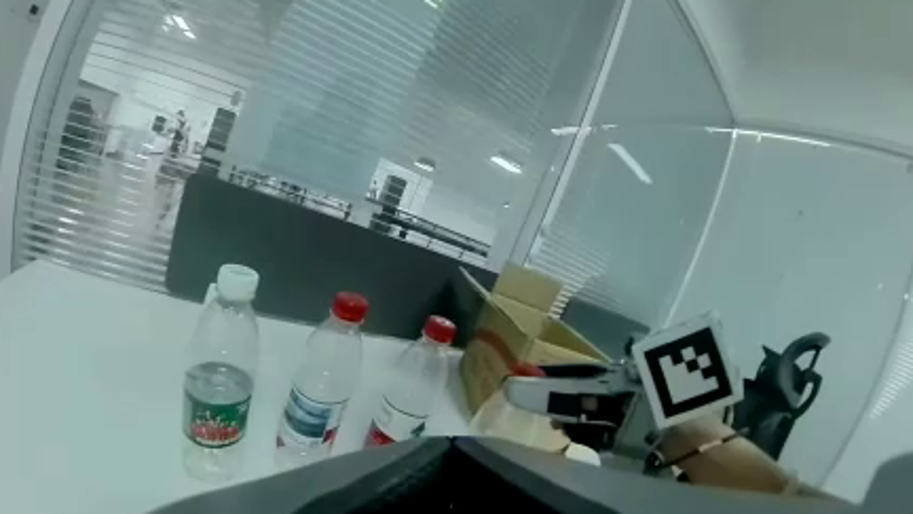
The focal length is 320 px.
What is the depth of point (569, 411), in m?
0.241
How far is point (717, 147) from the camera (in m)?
1.414
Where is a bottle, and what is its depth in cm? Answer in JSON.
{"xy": [330, 371], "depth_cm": 28.2}
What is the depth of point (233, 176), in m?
0.562
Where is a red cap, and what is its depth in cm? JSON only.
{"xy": [349, 307], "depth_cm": 28.2}
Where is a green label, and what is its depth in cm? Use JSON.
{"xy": [210, 424], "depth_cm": 22.5}
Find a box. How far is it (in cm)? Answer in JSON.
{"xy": [518, 292], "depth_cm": 78.8}
